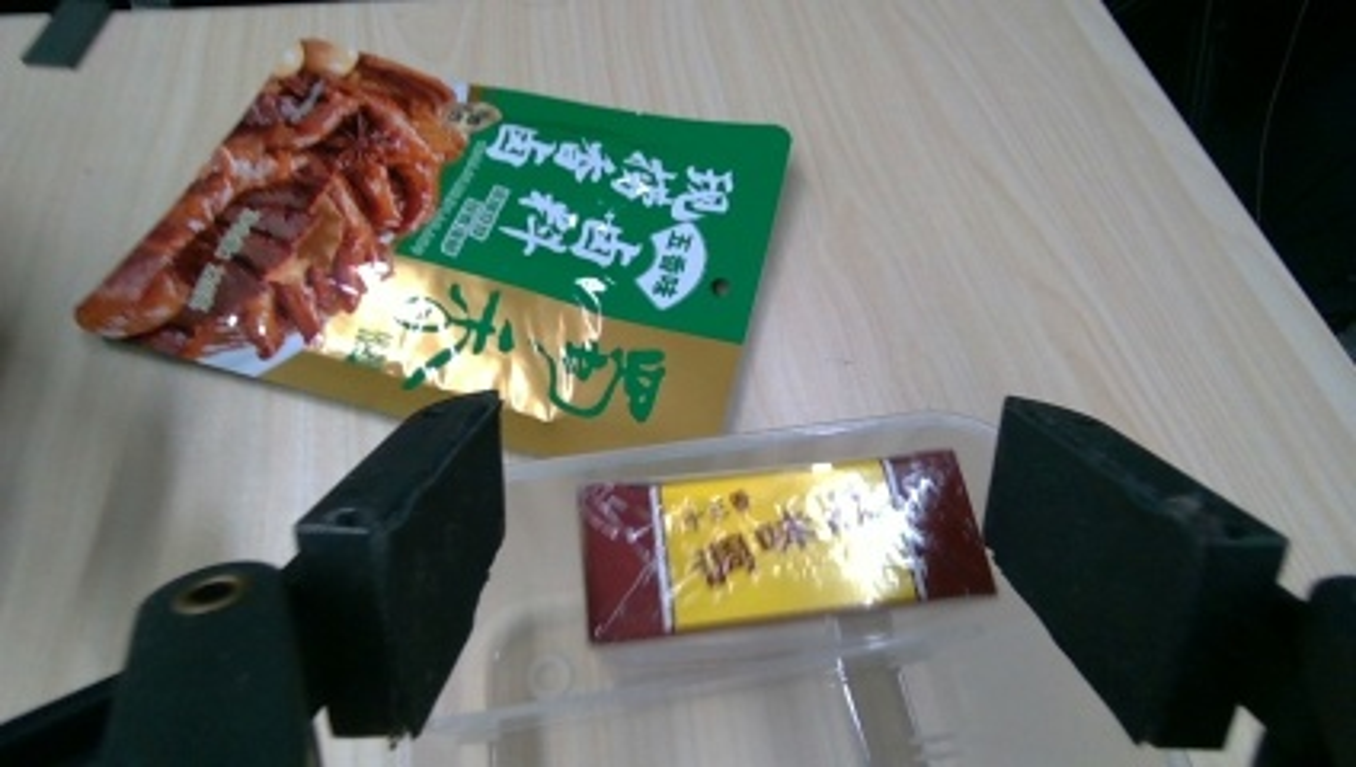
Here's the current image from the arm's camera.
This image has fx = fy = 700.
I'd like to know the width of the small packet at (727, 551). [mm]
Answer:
20 millimeters
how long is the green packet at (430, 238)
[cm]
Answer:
22.7 centimeters
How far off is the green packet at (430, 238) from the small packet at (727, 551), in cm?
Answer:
20.6 centimeters
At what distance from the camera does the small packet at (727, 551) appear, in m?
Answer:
0.099 meters
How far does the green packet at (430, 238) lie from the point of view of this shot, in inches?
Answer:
10.3 inches
